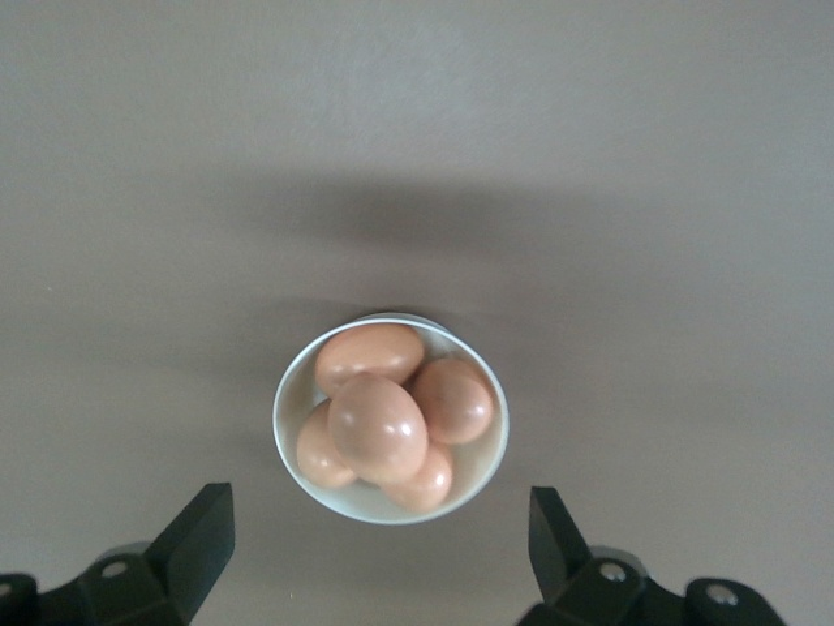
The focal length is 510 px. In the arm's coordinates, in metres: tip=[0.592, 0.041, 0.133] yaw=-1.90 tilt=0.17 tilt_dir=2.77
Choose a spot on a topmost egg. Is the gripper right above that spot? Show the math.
Topmost egg: at (388, 351)
Spot straight below the gripper: (396, 401)
Offset right in the image ≈ -0.004 m
Offset up in the image ≈ 0.015 m
Image right, in the arm's axes = (cos(yaw), sin(yaw)) = (cos(-1.90), sin(-1.90)) = (-0.323, -0.946)
Image up, in the arm's axes = (-sin(yaw), cos(yaw)) = (0.946, -0.323)
Move = offset right × image right + offset up × image up = -0.004 × (-0.323, -0.946) + 0.015 × (0.946, -0.323) = (0.015, -0.001) m
Goal = tip + move = (0.592, 0.041) + (0.015, -0.001) = (0.607, 0.040) m
Distance to move = √(0.015² + (-0.001)²) = 0.015 m
Lined up (within 0.02 m)? 0.015 < 0.02, so yes
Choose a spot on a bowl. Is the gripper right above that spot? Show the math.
Bowl: at (360, 501)
Spot straight below the gripper: (396, 401)
Offset right in the image ≈ -0.023 m
Offset up in the image ≈ -0.073 m
Image right, in the arm's axes = (cos(yaw), sin(yaw)) = (cos(-1.90), sin(-1.90)) = (-0.323, -0.946)
Image up, in the arm's axes = (-sin(yaw), cos(yaw)) = (0.946, -0.323)
Move = offset right × image right + offset up × image up = -0.023 × (-0.323, -0.946) + (-0.073) × (0.946, -0.323) = (-0.062, 0.045) m
Goal = tip + move = (0.592, 0.041) + (-0.062, 0.045) = (0.530, 0.086) m
Distance to move = √((-0.062)² + 0.045²) = 0.077 m
Lined up (within 0.02 m)? 0.077 ≥ 0.02, so no
